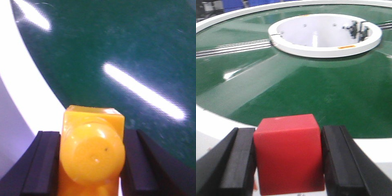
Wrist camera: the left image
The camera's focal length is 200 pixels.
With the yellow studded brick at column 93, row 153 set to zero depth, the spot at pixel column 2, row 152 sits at 83.7 cm.
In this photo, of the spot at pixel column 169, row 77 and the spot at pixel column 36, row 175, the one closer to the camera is the spot at pixel column 36, row 175.
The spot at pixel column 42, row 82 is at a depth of 34.5 cm.
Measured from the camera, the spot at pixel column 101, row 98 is 37.7 cm away.
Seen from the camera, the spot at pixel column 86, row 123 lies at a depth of 9.5 cm.
